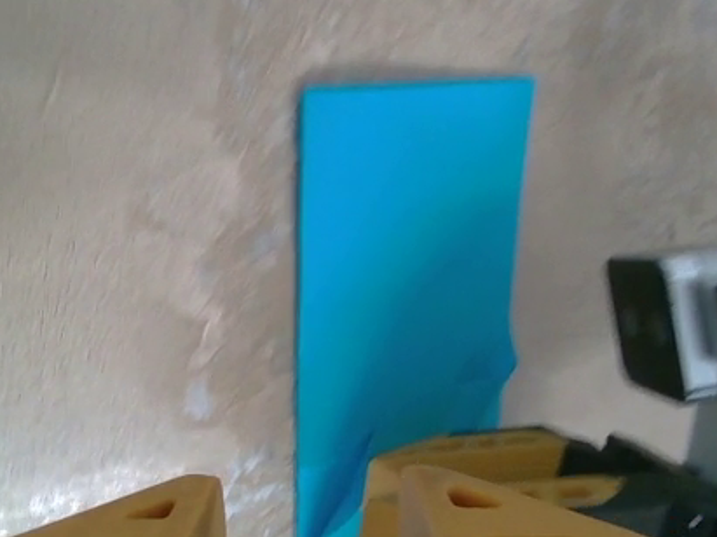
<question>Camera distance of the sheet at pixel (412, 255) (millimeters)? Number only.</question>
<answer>203</answer>
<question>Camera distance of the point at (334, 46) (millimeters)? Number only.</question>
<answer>163</answer>
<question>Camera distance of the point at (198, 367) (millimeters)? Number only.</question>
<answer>159</answer>
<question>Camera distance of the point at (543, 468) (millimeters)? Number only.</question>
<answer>212</answer>
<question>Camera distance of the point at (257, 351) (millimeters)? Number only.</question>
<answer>171</answer>
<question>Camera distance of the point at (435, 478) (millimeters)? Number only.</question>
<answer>88</answer>
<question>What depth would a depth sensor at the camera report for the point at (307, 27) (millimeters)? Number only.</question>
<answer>157</answer>
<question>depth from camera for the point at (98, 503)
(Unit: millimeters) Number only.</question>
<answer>149</answer>
